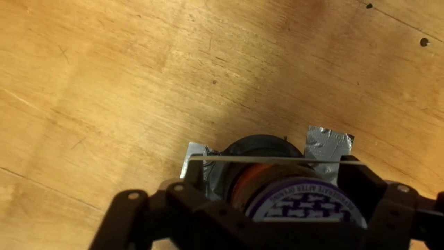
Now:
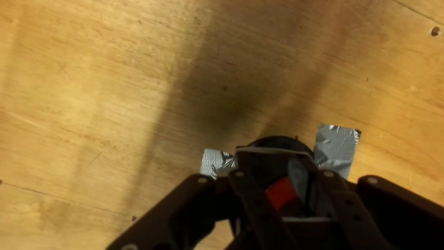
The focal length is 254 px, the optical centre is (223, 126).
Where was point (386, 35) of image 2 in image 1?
[374, 43]
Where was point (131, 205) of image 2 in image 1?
[107, 197]
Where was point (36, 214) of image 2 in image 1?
[9, 197]
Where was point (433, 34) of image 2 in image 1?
[422, 44]
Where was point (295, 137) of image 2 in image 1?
[284, 138]
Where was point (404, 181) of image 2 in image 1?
hidden
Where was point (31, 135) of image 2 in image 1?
[21, 114]
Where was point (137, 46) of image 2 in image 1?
[134, 37]
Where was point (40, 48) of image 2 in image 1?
[46, 33]
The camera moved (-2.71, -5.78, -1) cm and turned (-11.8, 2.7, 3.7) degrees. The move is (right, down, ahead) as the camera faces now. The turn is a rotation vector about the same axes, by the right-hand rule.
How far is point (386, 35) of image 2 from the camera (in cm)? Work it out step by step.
Match in image 1: (374, 43)
Lens distortion: small
With the camera's turn undone = (374, 43) rotated by (11.8, -2.7, -3.7) degrees = (364, -27)
Parallax in y = -27 - 35 = -62 px
Pixels from centre = -27 - 126 = -153 px
Depth = (focal length · move down - pixels from centre · move ahead) / parallax = (254 · (-5.78) - (-153) · (-1)) / (-62) = (-1468.12 - 153) / (-62) = -1621.12 / (-62) = 26.1 cm
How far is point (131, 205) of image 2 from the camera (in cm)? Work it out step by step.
Match in image 1: (107, 197)
Lens distortion: small
With the camera's turn undone = (107, 197) rotated by (11.8, -2.7, -3.7) degrees = (100, 151)
Parallax in y = 151 - 205 = -54 px
Pixels from centre = 151 - 126 = 25 px
Depth = (focal length · move down - pixels from centre · move ahead) / parallax = (254 · (-5.78) - 25 · (-1)) / (-54) = (-1468.12 - (-25)) / (-54) = -1443.12 / (-54) = 26.7 cm
